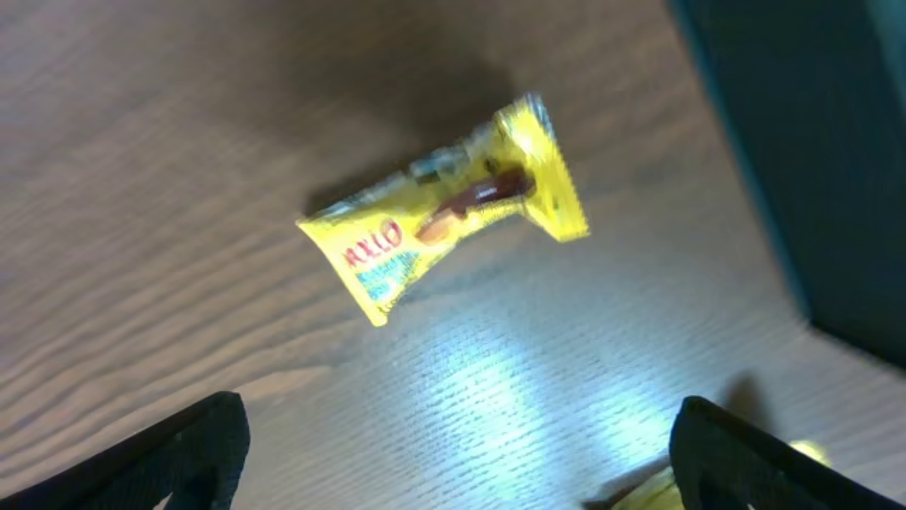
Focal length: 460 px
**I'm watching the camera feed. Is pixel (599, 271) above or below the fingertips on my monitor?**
above

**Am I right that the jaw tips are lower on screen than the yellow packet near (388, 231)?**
yes

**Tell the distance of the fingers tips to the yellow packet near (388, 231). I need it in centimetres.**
8.9 centimetres

